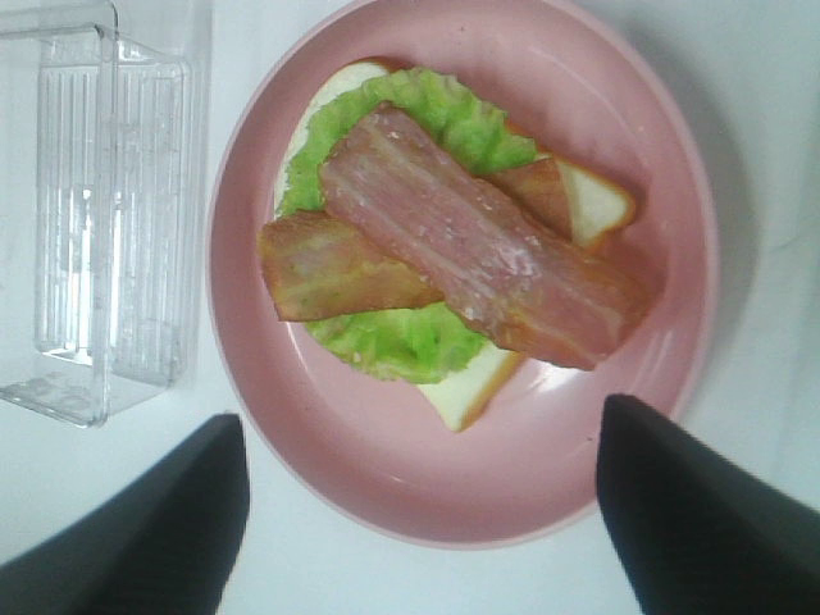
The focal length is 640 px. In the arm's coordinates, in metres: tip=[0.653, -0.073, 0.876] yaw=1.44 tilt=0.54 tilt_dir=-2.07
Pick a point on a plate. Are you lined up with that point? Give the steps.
Plate: at (365, 442)
Where the gripper would land: (559, 330)
Gap right in the image ≈ -0.087 m
Gap up in the image ≈ -0.066 m
Image right, in the arm's axes = (cos(yaw), sin(yaw)) = (cos(1.44), sin(1.44)) = (0.130, 0.991)
Image up, in the arm's axes = (-sin(yaw), cos(yaw)) = (-0.991, 0.130)
Move = gap right × image right + gap up × image up = -0.087 × (0.130, 0.991) + (-0.066) × (-0.991, 0.130) = (0.054, -0.095) m
Goal = tip + move = (0.653, -0.073) + (0.054, -0.095) = (0.707, -0.168) m
Distance to move = √(0.054² + (-0.095)²) = 0.109 m
Lined up (within 0.02 m)? 0.109 ≥ 0.02, so no
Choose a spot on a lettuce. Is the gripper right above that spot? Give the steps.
Lettuce: at (423, 345)
Where the gripper would land: (559, 330)
Gap right in the image ≈ -0.052 m
Gap up in the image ≈ -0.013 m
Image right, in the arm's axes = (cos(yaw), sin(yaw)) = (cos(1.44), sin(1.44)) = (0.130, 0.991)
Image up, in the arm's axes = (-sin(yaw), cos(yaw)) = (-0.991, 0.130)
Move = gap right × image right + gap up × image up = -0.052 × (0.130, 0.991) + (-0.013) × (-0.991, 0.130) = (0.006, -0.053) m
Goal = tip + move = (0.653, -0.073) + (0.006, -0.053) = (0.659, -0.126) m
Distance to move = √(0.006² + (-0.053)²) = 0.053 m
Lined up (within 0.02 m)? 0.053 ≥ 0.02, so no
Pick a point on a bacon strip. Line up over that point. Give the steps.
Bacon strip: at (554, 304)
Where the gripper would land: (559, 330)
Gap right in the image ≈ -0.002 m
Gap up in the image ≈ 0.009 m
Image right, in the arm's axes = (cos(yaw), sin(yaw)) = (cos(1.44), sin(1.44)) = (0.130, 0.991)
Image up, in the arm's axes = (-sin(yaw), cos(yaw)) = (-0.991, 0.130)
Move = gap right × image right + gap up × image up = -0.002 × (0.130, 0.991) + 0.009 × (-0.991, 0.130) = (-0.009, -0.001) m
Goal = tip + move = (0.653, -0.073) + (-0.009, -0.001) = (0.644, -0.074) m
Distance to move = √((-0.009)² + (-0.001)²) = 0.009 m
Lined up already (within 0.02 m)? 0.009 < 0.02, so yes
